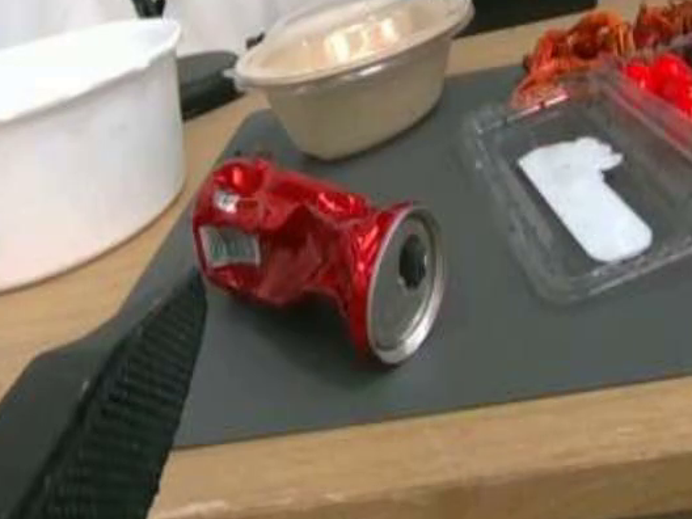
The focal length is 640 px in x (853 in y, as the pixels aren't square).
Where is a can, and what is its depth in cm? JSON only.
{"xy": [320, 249], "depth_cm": 27.8}
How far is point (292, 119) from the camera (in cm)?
46.0
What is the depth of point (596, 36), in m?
0.531
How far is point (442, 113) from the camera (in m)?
0.524
